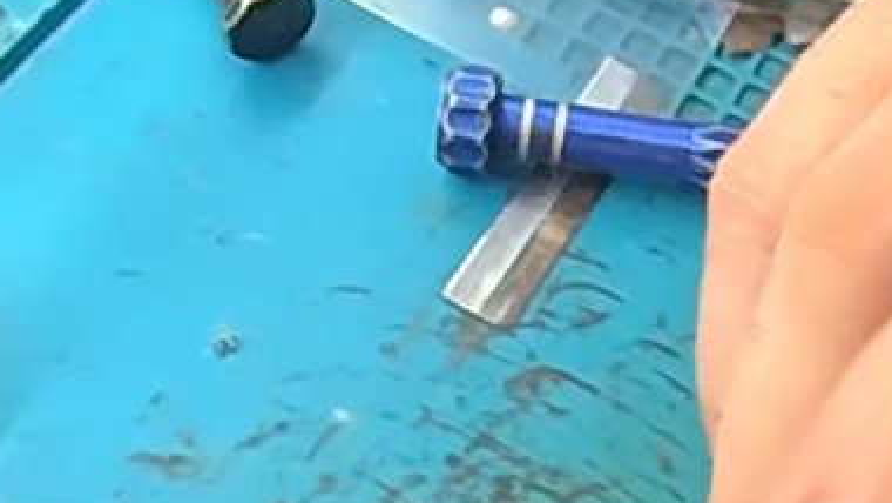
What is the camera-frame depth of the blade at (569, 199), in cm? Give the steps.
Opposite edges: (639, 71), (470, 318)
Physical span parallel to the image plane ~ 5.2 cm
Span in the image = sqrt((639 - 470)**2 + (318 - 71)**2) = 299 px
Focal length ~ 1310 px
Distance from the camera = focal length * physical span / span in the image = 1310 * 5.2 / 299 = 22.8 cm
